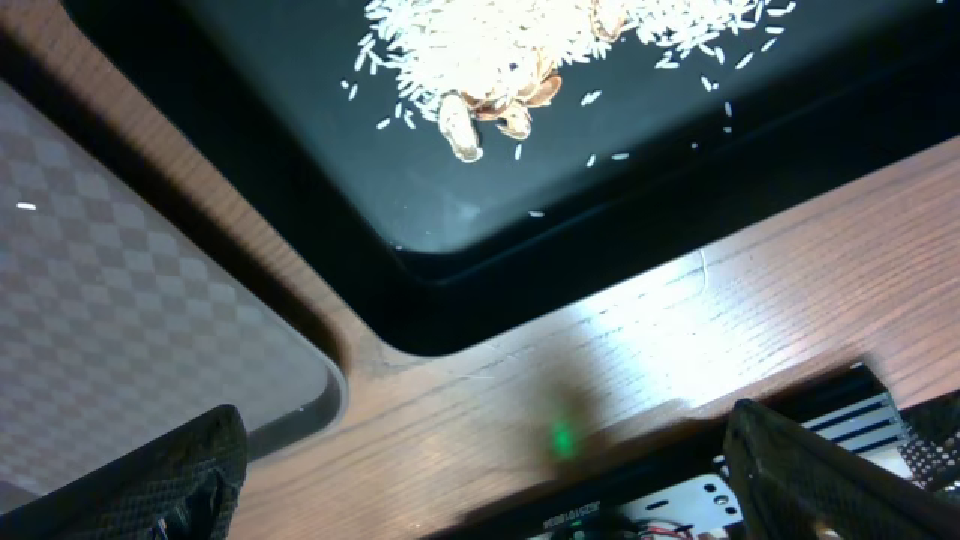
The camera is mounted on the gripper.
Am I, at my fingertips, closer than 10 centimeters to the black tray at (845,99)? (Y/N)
N
